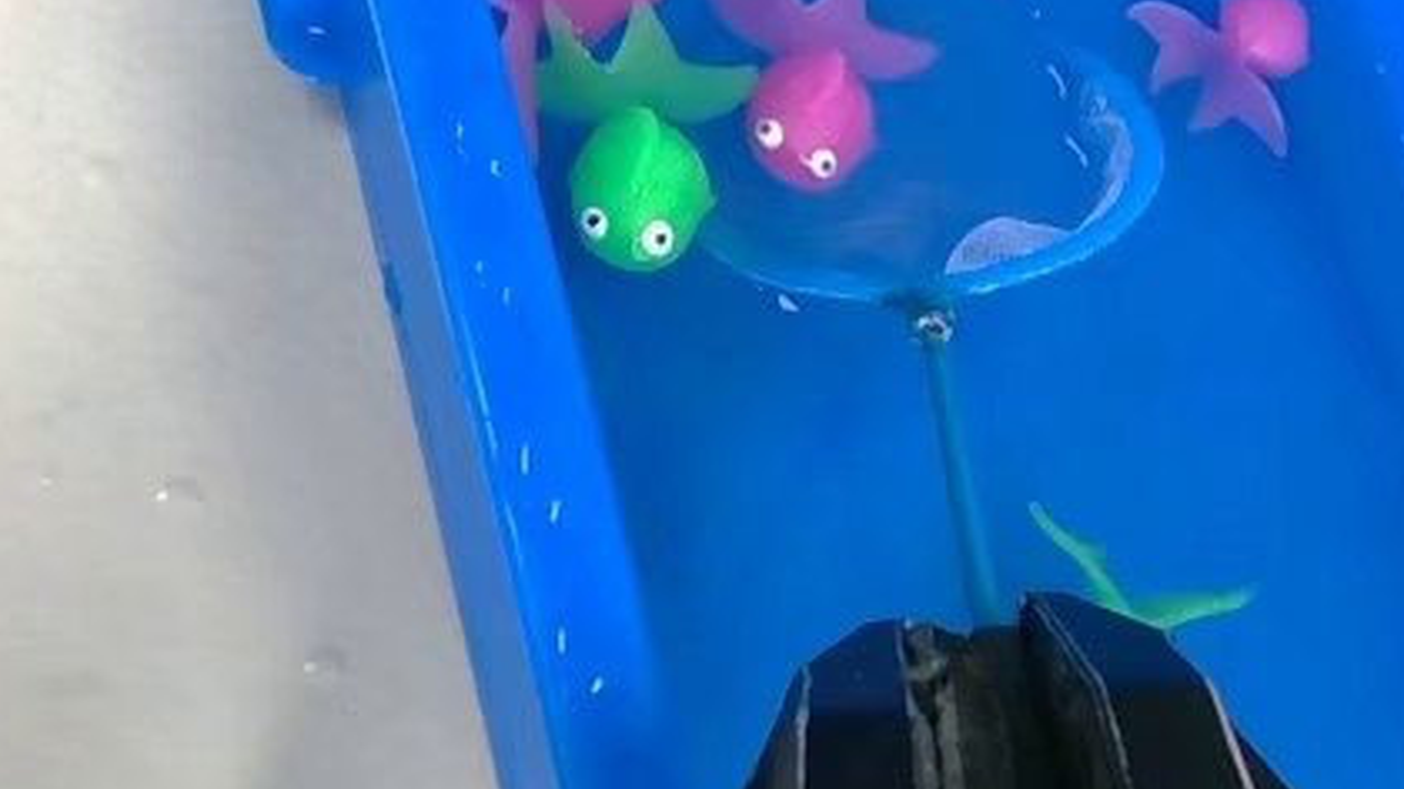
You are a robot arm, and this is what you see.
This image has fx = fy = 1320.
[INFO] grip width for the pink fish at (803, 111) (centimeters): 1.9
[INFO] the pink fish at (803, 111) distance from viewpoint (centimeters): 18.9
